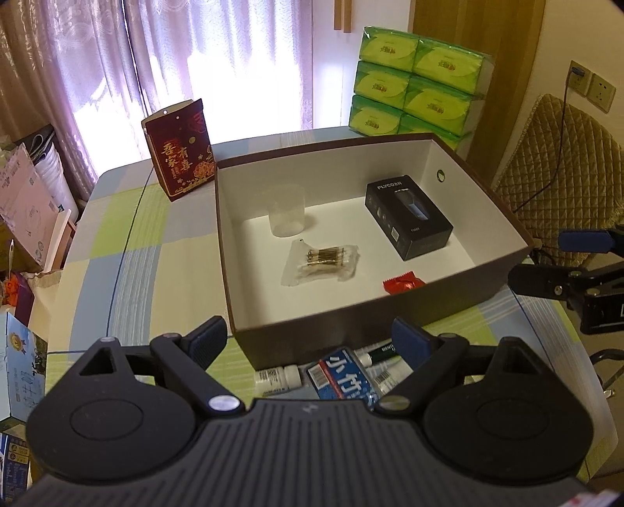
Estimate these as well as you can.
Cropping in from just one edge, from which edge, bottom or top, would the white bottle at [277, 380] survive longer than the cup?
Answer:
top
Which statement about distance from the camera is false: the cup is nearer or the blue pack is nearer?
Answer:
the cup is nearer
